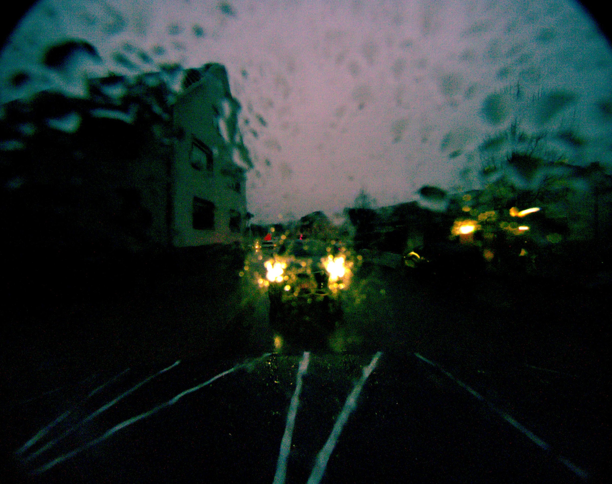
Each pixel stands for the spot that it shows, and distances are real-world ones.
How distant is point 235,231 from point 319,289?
445 inches

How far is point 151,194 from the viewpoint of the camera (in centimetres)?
834

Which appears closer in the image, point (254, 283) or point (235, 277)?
point (254, 283)

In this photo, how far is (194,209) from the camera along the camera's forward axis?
32.7ft

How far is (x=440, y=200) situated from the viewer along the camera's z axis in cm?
3898

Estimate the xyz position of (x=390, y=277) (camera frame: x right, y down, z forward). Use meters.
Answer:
(4.02, 1.56, 10.32)

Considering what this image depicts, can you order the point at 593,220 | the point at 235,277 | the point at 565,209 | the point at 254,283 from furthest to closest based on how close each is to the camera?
the point at 565,209, the point at 593,220, the point at 235,277, the point at 254,283

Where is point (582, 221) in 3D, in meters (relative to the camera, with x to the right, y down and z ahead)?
(23.53, -1.93, 18.35)

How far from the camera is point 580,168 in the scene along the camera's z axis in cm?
2245

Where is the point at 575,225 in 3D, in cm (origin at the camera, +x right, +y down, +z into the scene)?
(2341, -166, 1876)

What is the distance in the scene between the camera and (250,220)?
15.8 metres

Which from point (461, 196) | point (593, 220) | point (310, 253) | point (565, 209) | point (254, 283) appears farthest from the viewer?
point (461, 196)

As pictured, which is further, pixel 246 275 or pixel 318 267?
pixel 246 275

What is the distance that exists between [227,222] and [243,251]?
3045 mm

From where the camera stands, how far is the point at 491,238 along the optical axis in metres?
14.0

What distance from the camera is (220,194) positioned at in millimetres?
12146

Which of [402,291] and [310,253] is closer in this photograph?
[402,291]

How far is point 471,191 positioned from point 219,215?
4842 cm

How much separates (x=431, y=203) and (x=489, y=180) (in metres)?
65.5

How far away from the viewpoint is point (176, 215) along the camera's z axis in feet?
27.9

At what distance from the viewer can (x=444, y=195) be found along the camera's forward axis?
4721cm

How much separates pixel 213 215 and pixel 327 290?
347 inches

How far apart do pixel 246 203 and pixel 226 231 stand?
427 cm
